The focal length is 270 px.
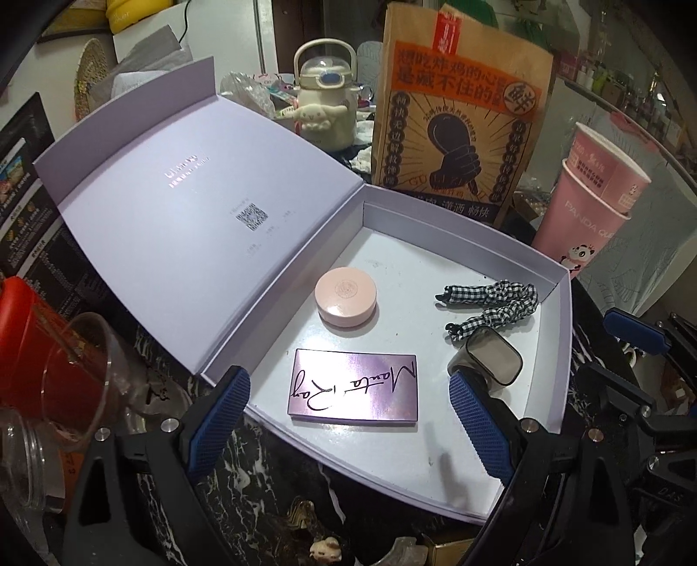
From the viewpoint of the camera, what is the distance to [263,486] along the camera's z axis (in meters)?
0.151

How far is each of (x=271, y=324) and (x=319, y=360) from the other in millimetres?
46

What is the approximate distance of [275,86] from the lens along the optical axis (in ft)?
1.700

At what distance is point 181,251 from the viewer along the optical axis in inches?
6.29

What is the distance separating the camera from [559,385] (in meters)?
0.138

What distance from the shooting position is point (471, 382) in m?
0.096

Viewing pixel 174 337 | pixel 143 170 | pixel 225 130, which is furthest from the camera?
pixel 225 130

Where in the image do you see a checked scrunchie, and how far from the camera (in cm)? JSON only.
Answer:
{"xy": [504, 315], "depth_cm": 20.1}

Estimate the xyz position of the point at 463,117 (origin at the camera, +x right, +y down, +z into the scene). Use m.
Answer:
(0.101, -0.156, 0.181)

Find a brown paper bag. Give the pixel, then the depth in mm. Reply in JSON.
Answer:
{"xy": [457, 122], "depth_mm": 185}

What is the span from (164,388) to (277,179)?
0.190 metres

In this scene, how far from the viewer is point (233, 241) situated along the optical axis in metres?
0.177

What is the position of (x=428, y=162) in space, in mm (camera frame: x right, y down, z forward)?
(77, -125, 223)

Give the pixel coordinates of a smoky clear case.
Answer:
(490, 355)

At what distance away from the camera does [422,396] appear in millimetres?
187

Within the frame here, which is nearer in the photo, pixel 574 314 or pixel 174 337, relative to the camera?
pixel 174 337

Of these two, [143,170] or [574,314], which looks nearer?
[143,170]

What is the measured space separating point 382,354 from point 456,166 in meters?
0.187

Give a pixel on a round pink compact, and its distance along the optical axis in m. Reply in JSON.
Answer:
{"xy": [346, 302], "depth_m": 0.210}

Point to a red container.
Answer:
[45,346]

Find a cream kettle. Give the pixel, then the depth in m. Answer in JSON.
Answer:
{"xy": [324, 96], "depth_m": 0.306}

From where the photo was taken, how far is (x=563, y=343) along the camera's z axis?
0.513 ft

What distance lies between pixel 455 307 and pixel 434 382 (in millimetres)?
75
